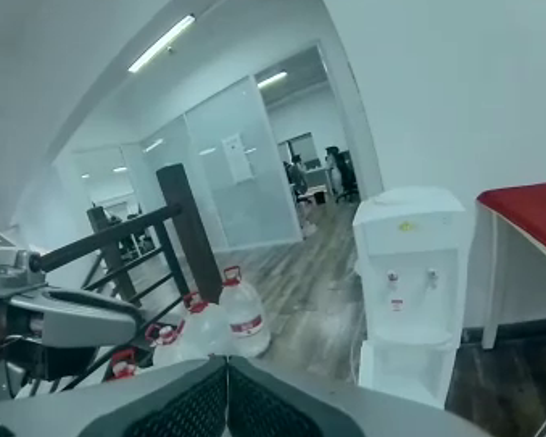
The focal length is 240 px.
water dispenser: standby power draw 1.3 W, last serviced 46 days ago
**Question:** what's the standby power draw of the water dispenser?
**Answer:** its standby power draw is 1.3 W.

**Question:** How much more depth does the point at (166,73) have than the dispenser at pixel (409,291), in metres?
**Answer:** Approximately 2.59 meters.

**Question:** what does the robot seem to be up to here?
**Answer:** maybe moving around an office, but the exact task isn't clear

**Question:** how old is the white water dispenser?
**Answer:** can't tell from the photo

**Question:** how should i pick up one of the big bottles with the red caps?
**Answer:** grab it by the red handle at the neck and support it from below, since it could be heavy.

